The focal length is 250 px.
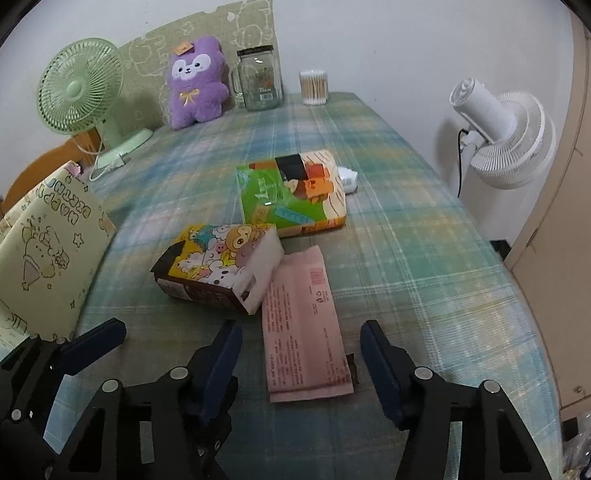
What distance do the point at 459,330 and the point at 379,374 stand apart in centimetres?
6.9

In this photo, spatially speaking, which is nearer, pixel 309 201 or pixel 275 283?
pixel 275 283

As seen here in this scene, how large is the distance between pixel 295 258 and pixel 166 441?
12.5 centimetres

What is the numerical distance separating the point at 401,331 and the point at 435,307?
0.090 feet

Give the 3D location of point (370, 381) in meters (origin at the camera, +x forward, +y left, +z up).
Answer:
(0.101, -0.036, -0.067)

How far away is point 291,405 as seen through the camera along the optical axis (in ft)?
0.32

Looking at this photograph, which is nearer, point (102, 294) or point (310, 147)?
point (102, 294)

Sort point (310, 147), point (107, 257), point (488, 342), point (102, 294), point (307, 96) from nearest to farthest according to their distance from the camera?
point (488, 342) → point (102, 294) → point (107, 257) → point (310, 147) → point (307, 96)

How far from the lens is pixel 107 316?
143 mm

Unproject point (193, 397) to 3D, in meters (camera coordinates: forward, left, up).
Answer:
(0.062, 0.034, -0.050)

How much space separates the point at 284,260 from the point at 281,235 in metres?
0.02

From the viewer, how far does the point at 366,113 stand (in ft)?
1.25

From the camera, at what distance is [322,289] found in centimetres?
13.2

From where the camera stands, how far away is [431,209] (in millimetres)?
183

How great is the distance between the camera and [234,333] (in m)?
0.10

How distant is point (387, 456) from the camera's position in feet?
0.24

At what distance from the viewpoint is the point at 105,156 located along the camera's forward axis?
433 millimetres
